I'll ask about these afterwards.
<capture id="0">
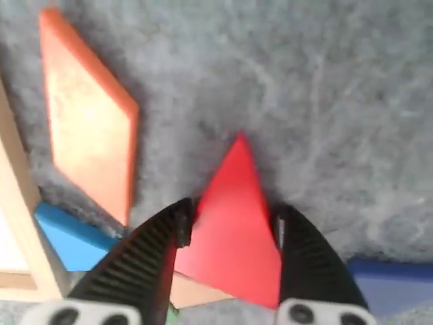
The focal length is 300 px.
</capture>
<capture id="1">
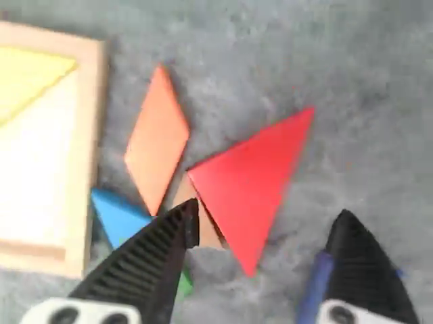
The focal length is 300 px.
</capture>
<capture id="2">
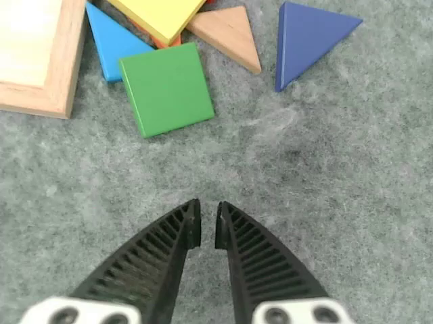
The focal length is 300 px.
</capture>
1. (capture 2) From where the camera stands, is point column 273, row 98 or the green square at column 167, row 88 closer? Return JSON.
{"value": "green square at column 167, row 88"}
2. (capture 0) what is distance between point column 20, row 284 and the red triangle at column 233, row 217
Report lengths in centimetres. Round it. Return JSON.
{"value_cm": 11}
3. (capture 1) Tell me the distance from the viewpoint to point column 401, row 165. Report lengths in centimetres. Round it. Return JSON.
{"value_cm": 16}
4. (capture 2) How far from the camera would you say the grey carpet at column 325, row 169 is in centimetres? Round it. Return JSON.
{"value_cm": 16}
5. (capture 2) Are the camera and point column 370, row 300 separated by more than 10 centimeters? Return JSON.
{"value": true}
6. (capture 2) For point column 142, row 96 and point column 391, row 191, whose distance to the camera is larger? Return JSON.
{"value": "point column 391, row 191"}
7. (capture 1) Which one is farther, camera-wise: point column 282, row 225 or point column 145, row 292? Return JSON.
{"value": "point column 282, row 225"}
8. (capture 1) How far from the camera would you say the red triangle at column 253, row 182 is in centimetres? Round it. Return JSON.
{"value_cm": 16}
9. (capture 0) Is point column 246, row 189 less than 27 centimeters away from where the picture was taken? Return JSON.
{"value": true}
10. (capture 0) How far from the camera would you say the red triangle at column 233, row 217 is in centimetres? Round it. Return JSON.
{"value_cm": 11}
